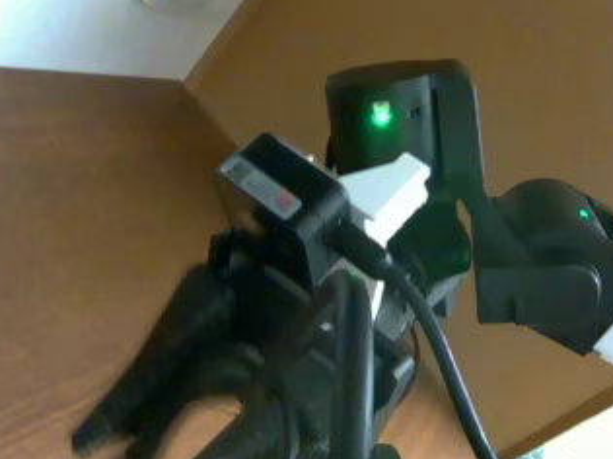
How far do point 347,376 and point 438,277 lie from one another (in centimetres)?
21.7

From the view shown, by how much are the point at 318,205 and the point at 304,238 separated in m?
0.012

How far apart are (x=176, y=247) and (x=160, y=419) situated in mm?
552

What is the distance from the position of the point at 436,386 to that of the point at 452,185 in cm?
77.6

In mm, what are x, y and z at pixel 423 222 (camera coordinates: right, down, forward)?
(58, -3, 308)

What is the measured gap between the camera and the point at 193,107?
42.78 inches

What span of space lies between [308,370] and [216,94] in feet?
3.065

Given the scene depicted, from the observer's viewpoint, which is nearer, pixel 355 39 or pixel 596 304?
pixel 596 304

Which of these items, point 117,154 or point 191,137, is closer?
point 117,154

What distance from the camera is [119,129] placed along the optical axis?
889 millimetres

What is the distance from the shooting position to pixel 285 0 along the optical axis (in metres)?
1.020

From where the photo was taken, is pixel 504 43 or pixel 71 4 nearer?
pixel 71 4

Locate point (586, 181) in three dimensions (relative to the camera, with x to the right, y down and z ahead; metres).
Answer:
(0.385, -0.066, 0.839)

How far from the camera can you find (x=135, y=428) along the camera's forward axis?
245 millimetres

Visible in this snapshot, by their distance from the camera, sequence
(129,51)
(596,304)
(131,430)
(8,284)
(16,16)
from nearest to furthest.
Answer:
(131,430), (596,304), (8,284), (16,16), (129,51)

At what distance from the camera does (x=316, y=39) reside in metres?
1.005

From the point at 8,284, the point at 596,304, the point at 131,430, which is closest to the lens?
the point at 131,430

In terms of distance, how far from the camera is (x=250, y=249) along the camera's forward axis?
0.253 meters

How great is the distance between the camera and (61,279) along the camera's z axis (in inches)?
24.97

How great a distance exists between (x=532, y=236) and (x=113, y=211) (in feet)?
1.896

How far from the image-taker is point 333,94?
0.938 feet

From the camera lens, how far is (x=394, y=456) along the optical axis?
0.086m

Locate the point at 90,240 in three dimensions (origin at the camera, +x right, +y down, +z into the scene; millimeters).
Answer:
(-230, 12, 701)
